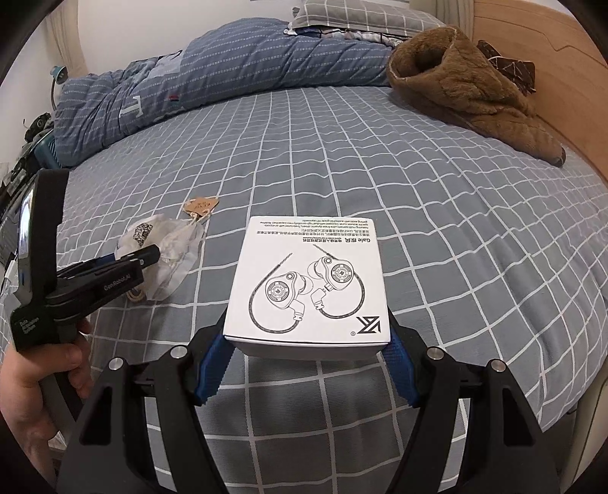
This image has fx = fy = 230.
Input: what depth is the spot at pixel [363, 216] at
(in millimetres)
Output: 233
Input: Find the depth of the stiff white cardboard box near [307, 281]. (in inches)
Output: 4.0
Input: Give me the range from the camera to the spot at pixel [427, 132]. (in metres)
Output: 0.363
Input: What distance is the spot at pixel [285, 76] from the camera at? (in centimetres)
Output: 60.4
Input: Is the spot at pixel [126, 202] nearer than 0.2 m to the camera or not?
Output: no
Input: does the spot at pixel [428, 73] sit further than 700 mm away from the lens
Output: no
